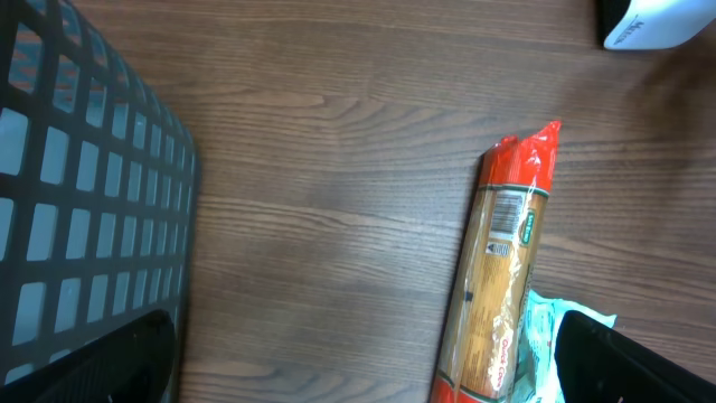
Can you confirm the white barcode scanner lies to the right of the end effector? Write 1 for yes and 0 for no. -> 1
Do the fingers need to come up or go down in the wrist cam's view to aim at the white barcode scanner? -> Up
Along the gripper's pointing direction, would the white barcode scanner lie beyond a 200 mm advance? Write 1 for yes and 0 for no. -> 1
